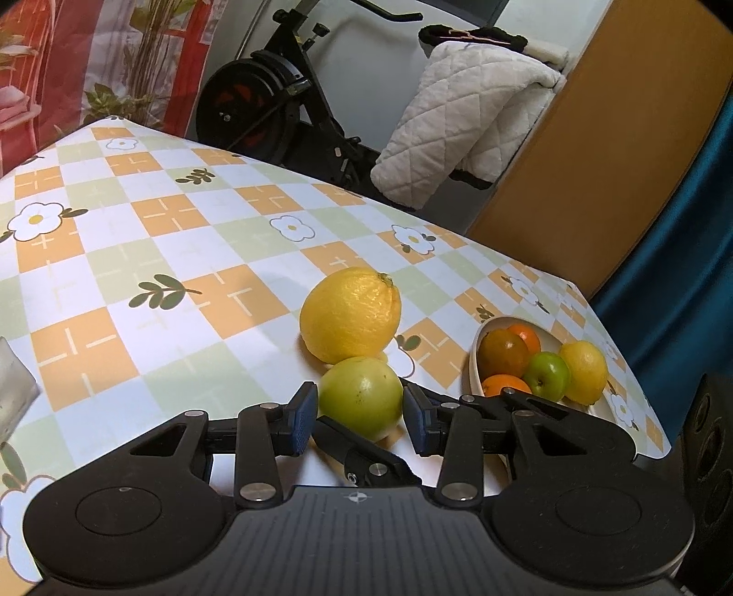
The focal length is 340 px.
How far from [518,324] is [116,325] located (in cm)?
31.4

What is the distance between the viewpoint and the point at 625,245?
1.783 ft

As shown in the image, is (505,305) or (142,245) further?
(505,305)

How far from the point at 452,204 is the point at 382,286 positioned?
99.7cm

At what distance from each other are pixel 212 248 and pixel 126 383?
5.11 inches

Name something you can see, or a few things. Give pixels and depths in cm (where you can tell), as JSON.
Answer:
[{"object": "grey scrap", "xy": [14, 390]}, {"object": "exercise bike", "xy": [275, 106], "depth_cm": 94.4}, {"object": "quilted white blanket", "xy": [458, 129], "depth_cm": 66.6}, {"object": "big lemon", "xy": [351, 317], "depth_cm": 17.8}, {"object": "green-yellow round fruit", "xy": [362, 390], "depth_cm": 14.8}, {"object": "checked tablecloth", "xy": [138, 275], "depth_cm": 19.3}]

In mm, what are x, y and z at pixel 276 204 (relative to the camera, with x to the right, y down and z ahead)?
(-82, -106, 325)

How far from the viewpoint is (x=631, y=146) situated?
440mm

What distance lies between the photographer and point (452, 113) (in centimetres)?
65.6

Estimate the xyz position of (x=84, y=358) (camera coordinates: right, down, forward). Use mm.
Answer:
(-148, 25, 139)

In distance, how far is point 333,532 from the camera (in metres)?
0.051

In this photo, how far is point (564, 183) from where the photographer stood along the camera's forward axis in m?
0.543

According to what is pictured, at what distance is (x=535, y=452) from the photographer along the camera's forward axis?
0.235ft

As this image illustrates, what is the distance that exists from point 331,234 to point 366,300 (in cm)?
16.8

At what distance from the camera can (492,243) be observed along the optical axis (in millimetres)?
669

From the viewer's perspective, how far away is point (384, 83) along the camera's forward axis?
1068mm

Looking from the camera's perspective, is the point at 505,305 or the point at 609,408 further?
the point at 505,305

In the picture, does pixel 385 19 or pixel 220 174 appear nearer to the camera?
pixel 220 174
